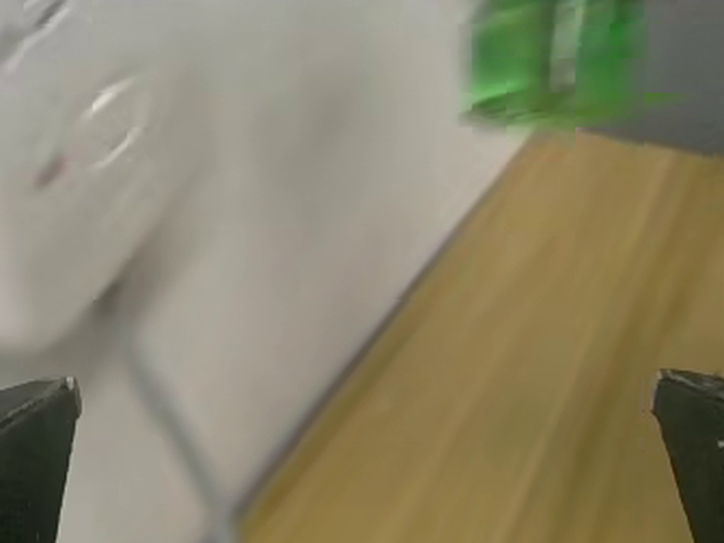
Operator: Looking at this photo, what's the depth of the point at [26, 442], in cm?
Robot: Looks like 8 centimeters.
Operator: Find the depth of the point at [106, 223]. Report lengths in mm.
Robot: Close to 198 millimeters.
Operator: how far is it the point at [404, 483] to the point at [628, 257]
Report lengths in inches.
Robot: Around 9 inches.
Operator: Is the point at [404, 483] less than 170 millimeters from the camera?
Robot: No
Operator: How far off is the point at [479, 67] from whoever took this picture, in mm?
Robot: Its depth is about 225 millimeters.
